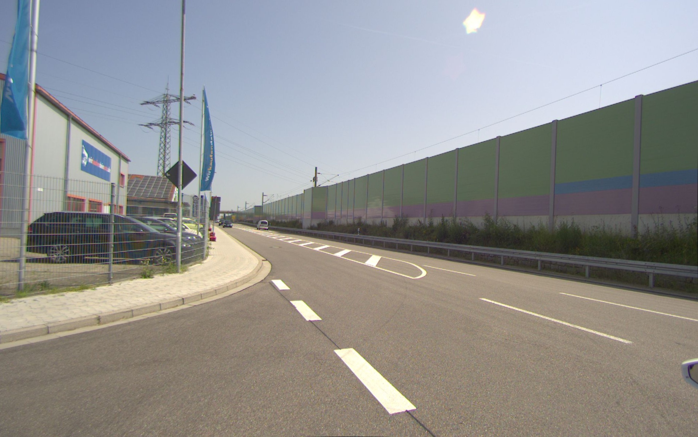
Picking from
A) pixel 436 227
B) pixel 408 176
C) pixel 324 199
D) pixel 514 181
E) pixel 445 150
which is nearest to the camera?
pixel 514 181

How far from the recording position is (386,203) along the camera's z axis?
34.0m

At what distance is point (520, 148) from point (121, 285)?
759 inches

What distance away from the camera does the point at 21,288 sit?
249 inches

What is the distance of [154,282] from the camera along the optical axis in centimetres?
783

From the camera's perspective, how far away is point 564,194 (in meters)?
17.2

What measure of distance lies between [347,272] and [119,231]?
5.97 m

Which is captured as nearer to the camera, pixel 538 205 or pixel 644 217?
pixel 644 217

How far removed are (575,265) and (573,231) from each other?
172cm

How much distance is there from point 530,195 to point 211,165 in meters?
16.6

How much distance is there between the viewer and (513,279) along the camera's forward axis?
1035cm

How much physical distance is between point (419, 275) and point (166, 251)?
7.05 metres

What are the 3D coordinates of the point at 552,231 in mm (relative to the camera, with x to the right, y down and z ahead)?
(8935, 438, 15912)

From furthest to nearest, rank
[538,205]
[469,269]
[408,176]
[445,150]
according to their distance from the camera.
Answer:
[408,176], [445,150], [538,205], [469,269]

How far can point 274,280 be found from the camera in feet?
30.2

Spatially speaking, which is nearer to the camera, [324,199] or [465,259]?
[465,259]

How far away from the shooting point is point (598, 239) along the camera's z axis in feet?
46.9

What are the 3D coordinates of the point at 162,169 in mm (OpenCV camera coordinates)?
(-4988, -1313, 9441)

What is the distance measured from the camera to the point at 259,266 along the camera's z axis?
39.9 feet

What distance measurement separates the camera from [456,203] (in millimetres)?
24529

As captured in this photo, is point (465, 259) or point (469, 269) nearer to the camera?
point (469, 269)

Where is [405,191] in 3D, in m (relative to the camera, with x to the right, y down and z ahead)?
(4.63, -2.49, 30.86)

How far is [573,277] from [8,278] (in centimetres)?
1574
